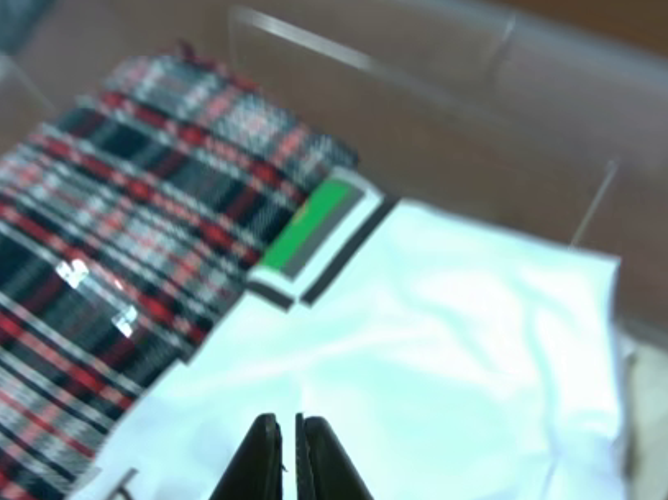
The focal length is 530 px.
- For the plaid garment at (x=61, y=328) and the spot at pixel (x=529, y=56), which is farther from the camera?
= spot at pixel (x=529, y=56)
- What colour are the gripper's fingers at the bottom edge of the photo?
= Black
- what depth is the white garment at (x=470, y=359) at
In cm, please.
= 19.6
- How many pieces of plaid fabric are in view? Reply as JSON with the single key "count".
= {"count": 1}
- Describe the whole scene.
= A piece of red, black and white plaid fabric lies on the left, next to a large white fabric item with a green patch and dark stripes near its upper corner. Behind them is a brown surface with some pale lines, and two dark gripper fingers point up from the bottom edge. The picture is somewhat blurry.
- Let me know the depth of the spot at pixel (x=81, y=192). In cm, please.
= 22.3
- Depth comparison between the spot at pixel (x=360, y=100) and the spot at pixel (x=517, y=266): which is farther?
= spot at pixel (x=360, y=100)
